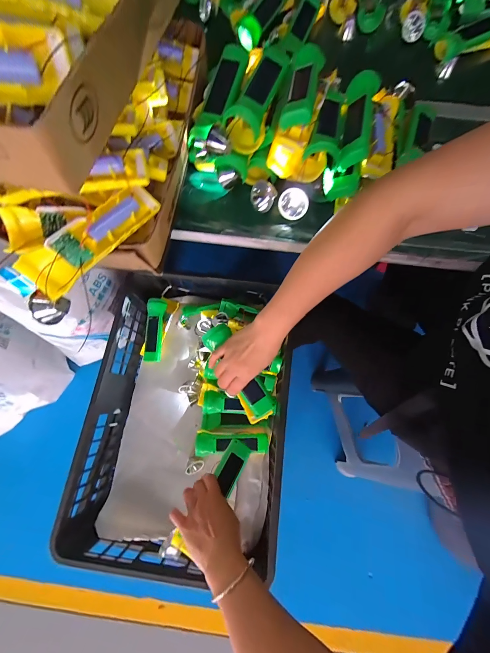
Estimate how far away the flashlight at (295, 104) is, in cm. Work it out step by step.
Edges: (317, 46), (291, 180)
Real size ≈ 19.1 cm
Size in the image = sqrt((317 - 291)^2 + (180 - 46)^2) = 136 px
Focal length ≈ 260 px
Distance from the camera = focal length * real size / size in the image = 260 * 19.1 / 136 = 36.5 cm
